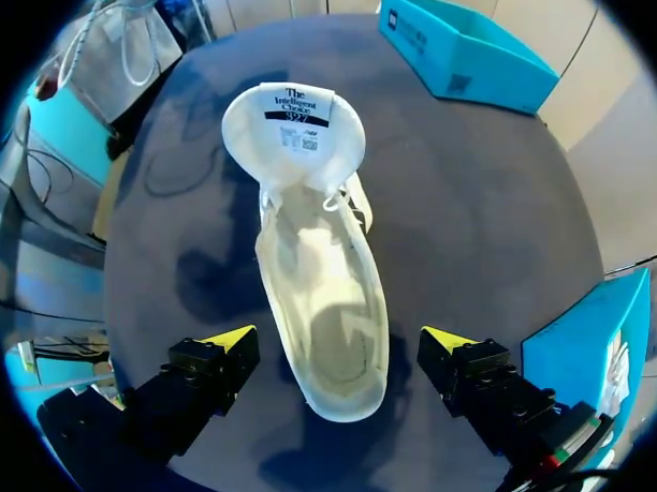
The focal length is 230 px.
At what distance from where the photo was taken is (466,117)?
28.8 cm

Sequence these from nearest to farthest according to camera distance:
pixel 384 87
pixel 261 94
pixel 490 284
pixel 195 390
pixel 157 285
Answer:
pixel 195 390, pixel 261 94, pixel 490 284, pixel 157 285, pixel 384 87

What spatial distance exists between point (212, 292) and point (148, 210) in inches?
7.74

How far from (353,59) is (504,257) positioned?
0.452 metres

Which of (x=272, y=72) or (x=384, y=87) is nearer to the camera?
(x=384, y=87)

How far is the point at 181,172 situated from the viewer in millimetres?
292

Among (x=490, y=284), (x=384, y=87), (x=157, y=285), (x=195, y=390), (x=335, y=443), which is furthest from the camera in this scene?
(x=384, y=87)

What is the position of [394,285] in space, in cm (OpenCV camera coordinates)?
(6.9, 4.2, 22.8)

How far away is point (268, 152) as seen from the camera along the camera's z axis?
12.2 centimetres

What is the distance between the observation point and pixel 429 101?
0.982 feet

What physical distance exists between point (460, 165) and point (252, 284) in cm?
30.8

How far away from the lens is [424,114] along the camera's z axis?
290 millimetres

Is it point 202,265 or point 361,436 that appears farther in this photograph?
point 202,265

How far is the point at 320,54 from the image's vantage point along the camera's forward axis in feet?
1.178

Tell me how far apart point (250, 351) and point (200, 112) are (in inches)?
17.53

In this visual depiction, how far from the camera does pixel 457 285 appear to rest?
221 millimetres

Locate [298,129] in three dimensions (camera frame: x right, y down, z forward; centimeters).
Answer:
(-1.6, -6.3, 11.0)

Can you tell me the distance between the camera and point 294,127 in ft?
0.357

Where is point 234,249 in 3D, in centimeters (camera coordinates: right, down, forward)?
(-11.1, 0.4, 25.1)

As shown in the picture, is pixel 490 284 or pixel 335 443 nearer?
pixel 335 443

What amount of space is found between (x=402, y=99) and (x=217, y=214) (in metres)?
0.333

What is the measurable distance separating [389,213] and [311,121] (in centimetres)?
16.7

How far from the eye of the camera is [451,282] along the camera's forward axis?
223 mm
